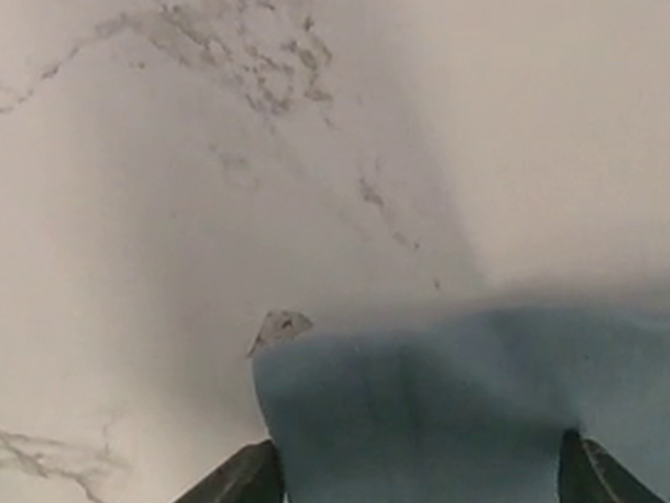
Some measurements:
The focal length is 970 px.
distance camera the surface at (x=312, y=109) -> 5.7 inches.
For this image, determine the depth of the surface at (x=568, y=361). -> 5.8 inches.
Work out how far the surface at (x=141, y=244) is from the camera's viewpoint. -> 6.0 inches.
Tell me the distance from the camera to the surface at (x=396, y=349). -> 6.0 inches.
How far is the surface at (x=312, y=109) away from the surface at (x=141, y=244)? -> 1.4 inches.
